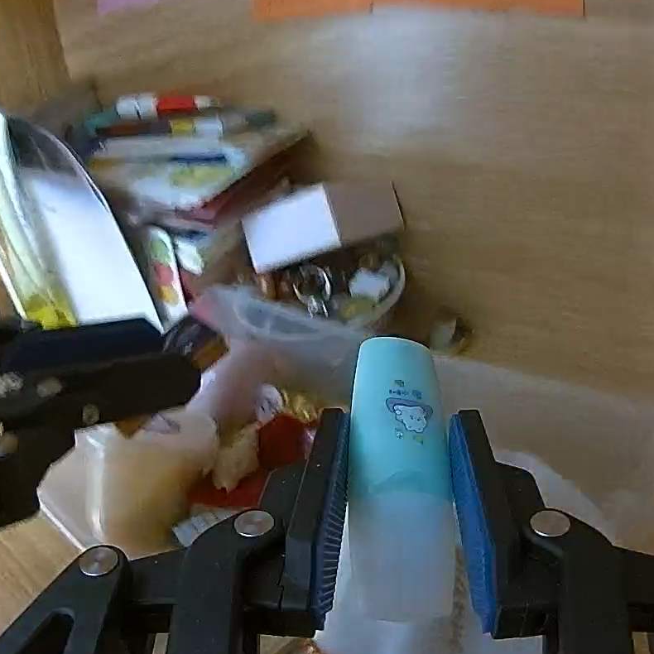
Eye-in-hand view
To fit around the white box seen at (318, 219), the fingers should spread 0.036 m.
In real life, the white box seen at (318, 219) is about 0.098 m long.
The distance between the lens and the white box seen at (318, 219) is 0.276 m.
